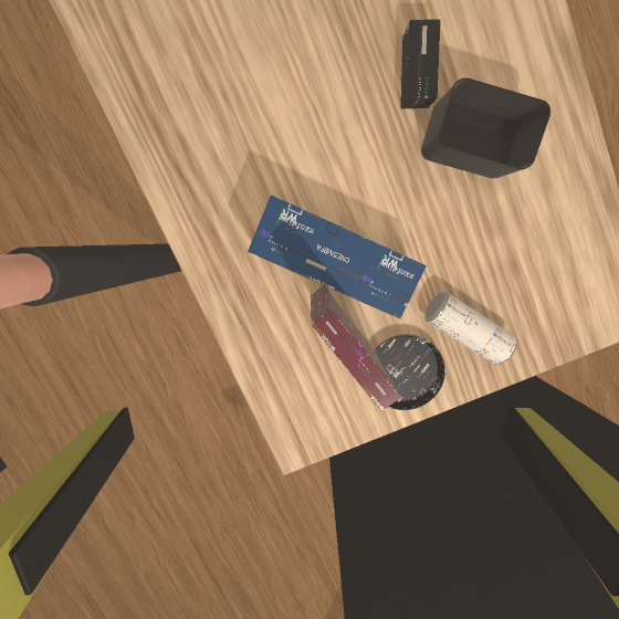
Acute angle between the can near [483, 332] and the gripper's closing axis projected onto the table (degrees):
33
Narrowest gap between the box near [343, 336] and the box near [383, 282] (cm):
0.8
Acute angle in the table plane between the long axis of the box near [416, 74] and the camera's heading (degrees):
0
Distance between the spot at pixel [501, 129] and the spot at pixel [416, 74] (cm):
15.5
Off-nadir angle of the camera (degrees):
10
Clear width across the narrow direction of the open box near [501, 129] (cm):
8.2
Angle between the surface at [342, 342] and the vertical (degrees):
90
